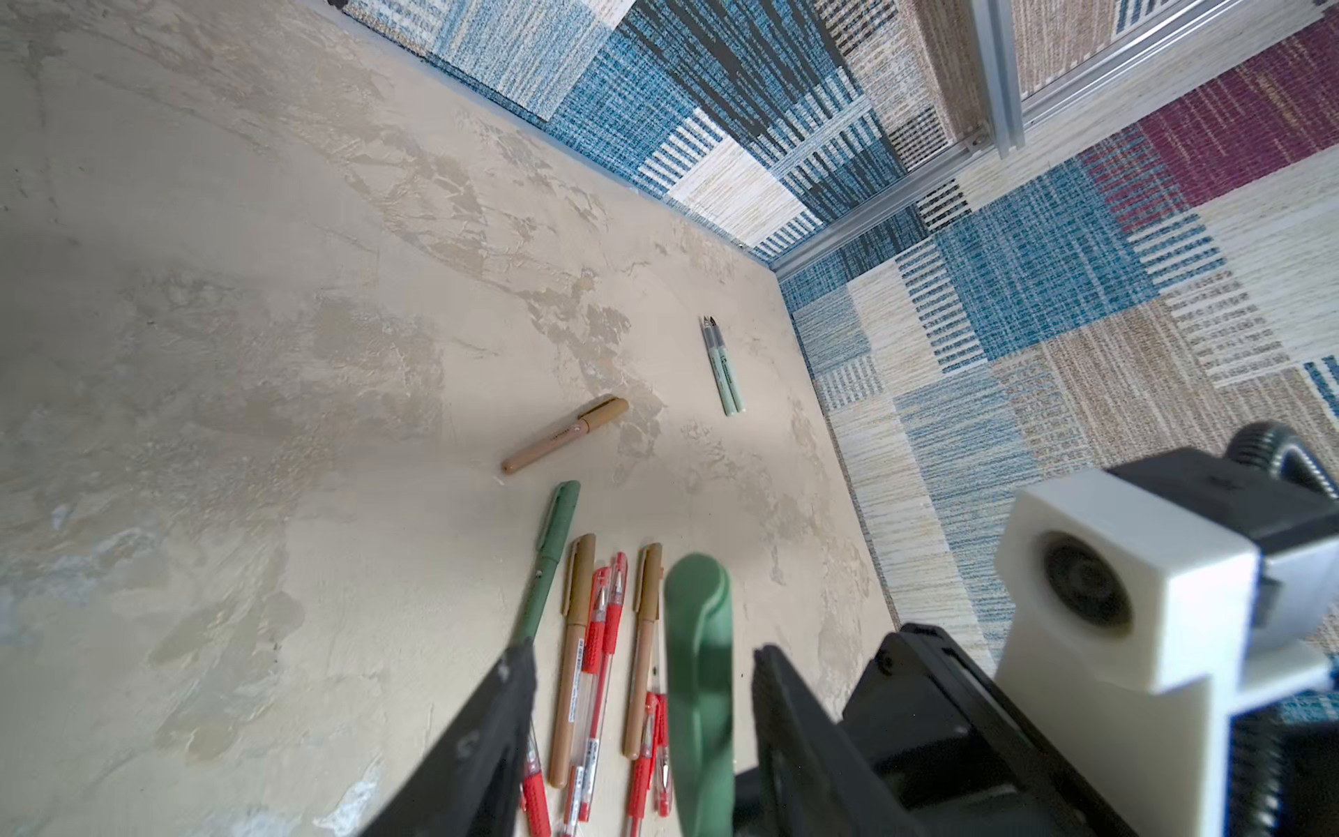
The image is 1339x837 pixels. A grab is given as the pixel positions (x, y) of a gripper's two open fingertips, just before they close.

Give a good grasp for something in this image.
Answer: [[561, 412], [580, 453]]

